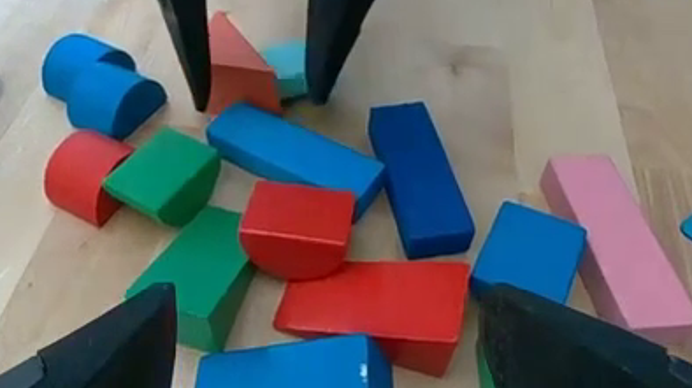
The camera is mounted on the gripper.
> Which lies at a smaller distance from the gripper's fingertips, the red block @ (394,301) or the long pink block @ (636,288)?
The red block.
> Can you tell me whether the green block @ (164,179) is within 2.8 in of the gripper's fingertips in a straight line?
No.
